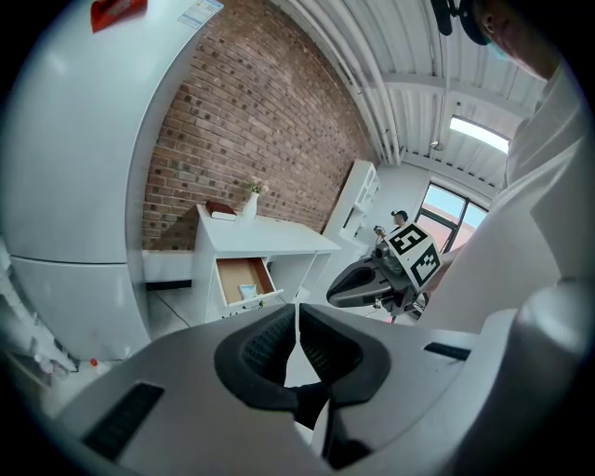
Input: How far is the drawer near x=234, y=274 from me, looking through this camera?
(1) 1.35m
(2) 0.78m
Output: 2
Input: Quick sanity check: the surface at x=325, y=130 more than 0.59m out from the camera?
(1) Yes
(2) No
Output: 1
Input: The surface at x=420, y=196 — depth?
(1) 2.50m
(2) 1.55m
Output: 1
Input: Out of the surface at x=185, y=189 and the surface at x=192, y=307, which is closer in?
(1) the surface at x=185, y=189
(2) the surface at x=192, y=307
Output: 1
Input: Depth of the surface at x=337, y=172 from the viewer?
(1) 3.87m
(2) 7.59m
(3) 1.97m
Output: 3
